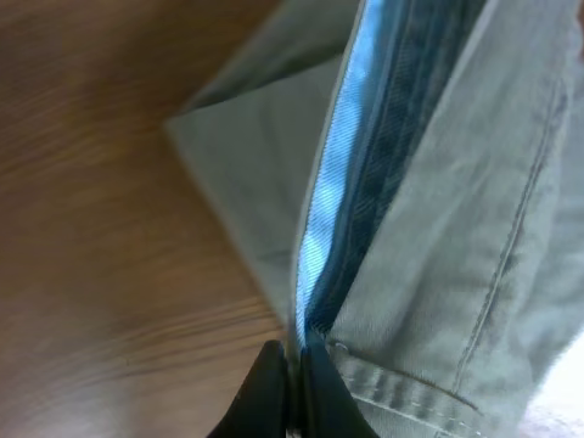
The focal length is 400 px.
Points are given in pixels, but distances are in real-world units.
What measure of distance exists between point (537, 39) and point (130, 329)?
0.339 m

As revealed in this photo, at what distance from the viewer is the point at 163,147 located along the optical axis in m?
0.276

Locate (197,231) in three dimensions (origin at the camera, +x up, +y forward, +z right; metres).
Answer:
(-0.009, 0.283, -0.067)

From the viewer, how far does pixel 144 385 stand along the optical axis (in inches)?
11.81

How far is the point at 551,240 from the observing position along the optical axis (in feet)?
0.831

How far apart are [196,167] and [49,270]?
0.450ft

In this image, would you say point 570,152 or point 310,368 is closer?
point 310,368

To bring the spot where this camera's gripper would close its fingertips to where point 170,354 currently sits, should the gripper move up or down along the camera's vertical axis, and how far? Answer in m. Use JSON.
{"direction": "down", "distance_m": 0.067}

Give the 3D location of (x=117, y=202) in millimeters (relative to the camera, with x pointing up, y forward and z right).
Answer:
(12, 282, -125)

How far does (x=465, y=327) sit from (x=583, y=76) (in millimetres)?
179

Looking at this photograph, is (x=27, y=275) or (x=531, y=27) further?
(x=27, y=275)

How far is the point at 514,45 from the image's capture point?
24.1 cm

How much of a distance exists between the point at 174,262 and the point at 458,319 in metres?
0.199

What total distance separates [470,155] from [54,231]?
0.967ft

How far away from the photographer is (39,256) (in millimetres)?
291

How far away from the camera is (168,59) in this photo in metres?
0.267

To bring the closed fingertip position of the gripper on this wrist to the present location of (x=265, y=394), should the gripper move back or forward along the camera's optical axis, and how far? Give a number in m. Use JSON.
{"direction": "back", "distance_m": 0.028}

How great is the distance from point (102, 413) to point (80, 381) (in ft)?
0.099

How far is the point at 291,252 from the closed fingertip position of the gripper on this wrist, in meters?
0.186

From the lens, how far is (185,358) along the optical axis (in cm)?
29.6

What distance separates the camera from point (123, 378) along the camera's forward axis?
0.985 feet

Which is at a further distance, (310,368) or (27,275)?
(27,275)

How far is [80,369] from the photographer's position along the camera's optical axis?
0.301 meters

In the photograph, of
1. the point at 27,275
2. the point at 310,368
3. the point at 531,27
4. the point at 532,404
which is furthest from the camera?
the point at 27,275

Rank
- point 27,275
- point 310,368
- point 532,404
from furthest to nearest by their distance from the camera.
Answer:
point 27,275 > point 532,404 > point 310,368

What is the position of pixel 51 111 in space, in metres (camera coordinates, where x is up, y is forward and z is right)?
(0.076, 0.276, -0.170)

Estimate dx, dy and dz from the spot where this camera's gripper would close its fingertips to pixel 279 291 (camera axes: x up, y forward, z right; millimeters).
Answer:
(-18, 190, -9)
